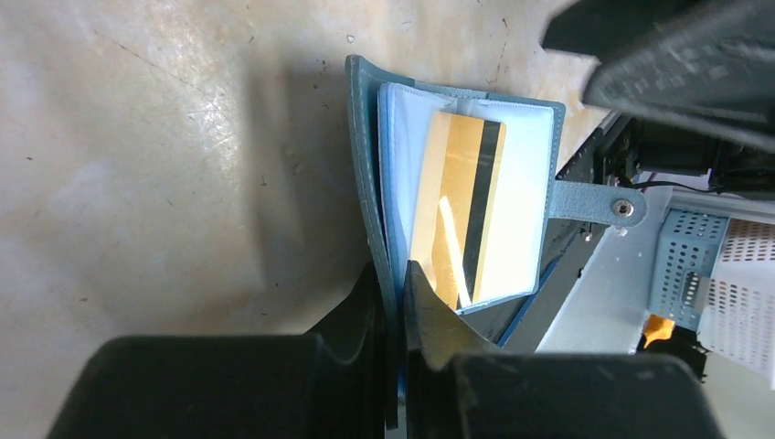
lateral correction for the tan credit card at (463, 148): right
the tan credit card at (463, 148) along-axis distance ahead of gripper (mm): 40
